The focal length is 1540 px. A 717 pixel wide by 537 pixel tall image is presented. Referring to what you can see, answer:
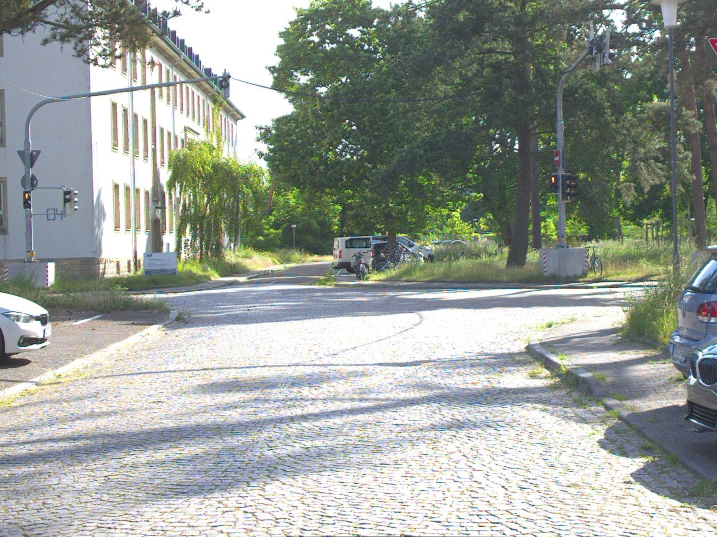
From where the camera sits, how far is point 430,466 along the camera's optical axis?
1030cm

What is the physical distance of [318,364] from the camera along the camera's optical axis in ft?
60.8

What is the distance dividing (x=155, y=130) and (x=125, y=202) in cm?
986

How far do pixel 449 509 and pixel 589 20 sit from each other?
1666 inches

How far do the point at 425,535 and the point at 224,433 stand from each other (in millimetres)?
4559

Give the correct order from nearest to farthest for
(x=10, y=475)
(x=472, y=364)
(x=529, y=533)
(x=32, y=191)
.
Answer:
(x=529, y=533) < (x=10, y=475) < (x=472, y=364) < (x=32, y=191)

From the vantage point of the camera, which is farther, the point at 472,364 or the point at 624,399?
the point at 472,364

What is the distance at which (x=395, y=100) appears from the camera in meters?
66.7

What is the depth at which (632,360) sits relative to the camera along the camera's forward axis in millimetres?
17404

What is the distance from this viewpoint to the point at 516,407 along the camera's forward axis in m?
13.7

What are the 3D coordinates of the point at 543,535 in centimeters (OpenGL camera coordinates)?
(94, -136, -782)

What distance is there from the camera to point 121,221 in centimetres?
6359

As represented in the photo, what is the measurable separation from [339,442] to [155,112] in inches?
2508

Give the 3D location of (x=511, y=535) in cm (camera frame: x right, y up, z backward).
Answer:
(78, -135, -780)

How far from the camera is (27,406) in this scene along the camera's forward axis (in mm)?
15649

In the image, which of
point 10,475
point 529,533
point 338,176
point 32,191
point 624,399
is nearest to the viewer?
point 529,533

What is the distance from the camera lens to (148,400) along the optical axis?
49.2ft

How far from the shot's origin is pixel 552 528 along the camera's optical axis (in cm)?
806

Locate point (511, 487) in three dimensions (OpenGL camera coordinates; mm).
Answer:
(931, -1322, -9291)

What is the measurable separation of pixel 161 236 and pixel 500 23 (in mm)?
26211

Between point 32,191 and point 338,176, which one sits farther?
point 338,176

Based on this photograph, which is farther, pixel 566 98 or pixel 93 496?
pixel 566 98

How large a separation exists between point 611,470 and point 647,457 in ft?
2.43
